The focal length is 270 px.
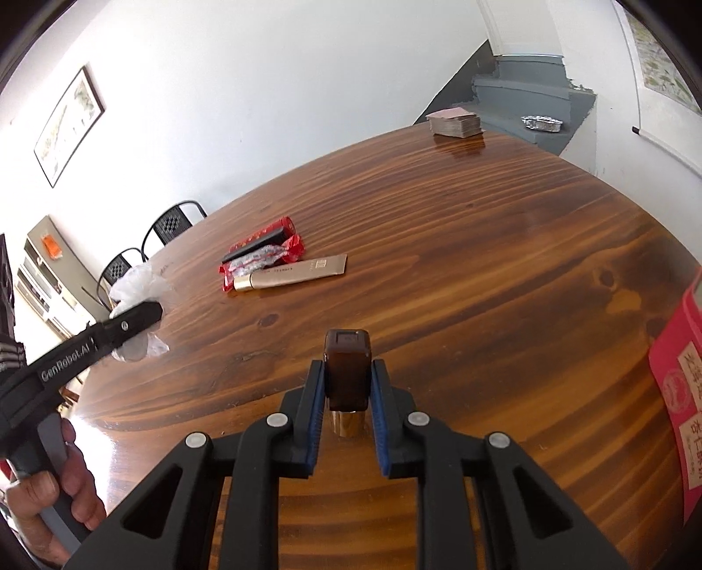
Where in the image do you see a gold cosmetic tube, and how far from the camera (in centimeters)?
(292, 274), 26.4 centimeters

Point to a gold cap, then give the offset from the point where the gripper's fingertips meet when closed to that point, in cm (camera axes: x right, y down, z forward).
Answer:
(348, 423), offset (0.1, 2.8, 0.2)

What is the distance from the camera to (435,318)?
0.178 m

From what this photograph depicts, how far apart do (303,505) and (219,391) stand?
12.6 centimetres

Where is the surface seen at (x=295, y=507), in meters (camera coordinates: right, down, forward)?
(-0.029, 0.121, 0.120)

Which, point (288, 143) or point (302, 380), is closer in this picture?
point (302, 380)

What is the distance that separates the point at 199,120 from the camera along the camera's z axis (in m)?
1.338

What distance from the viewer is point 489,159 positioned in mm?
314

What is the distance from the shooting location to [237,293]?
30.2 centimetres

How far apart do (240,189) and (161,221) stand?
2.110ft

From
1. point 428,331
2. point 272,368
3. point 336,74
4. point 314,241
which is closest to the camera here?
point 428,331

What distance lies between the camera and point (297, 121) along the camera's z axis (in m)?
1.456

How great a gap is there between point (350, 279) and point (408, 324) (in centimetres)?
7.8

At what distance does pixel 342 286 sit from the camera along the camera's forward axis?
0.238 m

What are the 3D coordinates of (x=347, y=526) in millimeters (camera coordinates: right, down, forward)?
(1, 120, 105)

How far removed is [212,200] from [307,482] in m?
2.083

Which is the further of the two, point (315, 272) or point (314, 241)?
point (314, 241)

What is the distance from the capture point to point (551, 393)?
0.364ft

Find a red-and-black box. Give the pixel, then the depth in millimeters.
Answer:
(261,239), 311 millimeters

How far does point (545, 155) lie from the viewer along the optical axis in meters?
0.277
